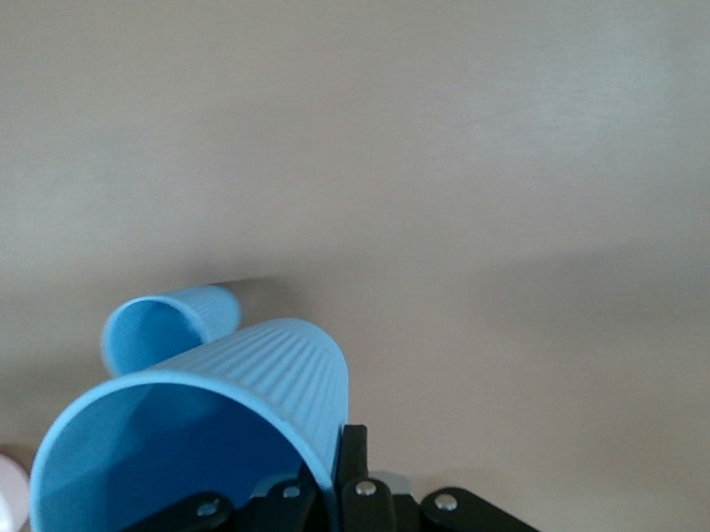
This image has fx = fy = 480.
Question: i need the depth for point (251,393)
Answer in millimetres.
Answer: That's 116 millimetres.

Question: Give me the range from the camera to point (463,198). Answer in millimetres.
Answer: It's 423 millimetres away.

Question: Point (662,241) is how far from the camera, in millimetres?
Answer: Approximately 411 millimetres.

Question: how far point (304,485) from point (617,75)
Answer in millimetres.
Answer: They're about 415 millimetres apart.

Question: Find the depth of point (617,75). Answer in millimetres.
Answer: About 391 millimetres.

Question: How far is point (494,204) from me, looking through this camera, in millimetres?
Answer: The camera is 421 millimetres from point (494,204).

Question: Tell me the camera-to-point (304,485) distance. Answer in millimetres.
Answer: The depth is 119 millimetres.

